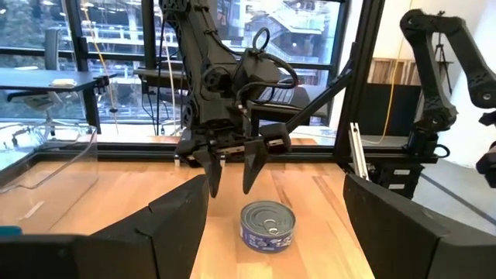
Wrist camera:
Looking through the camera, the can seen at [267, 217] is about 0.402 meters away.
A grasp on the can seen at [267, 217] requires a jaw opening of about 0.082 meters.
